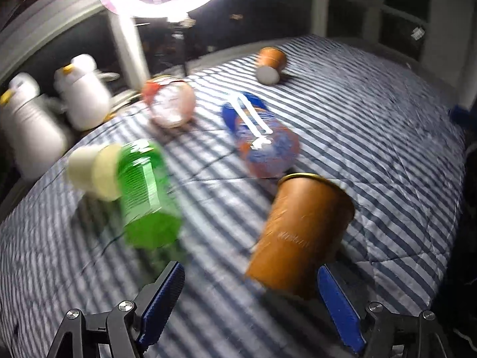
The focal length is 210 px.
If the green bottle at <153, 217> were shoved to the left across the picture, would it head toward the edge or the middle?
A) the middle
B) the edge
B)
In the image, which direction should the brown paper cup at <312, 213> be nudged to increase its distance from the green bottle at <153, 217>, right or left?
A) left
B) right
B)
If you guide a person facing the camera toward the brown paper cup by clock directions, with 12 straight ahead, is it closer to 9 o'clock or 3 o'clock?
A) 9 o'clock
B) 3 o'clock
A)
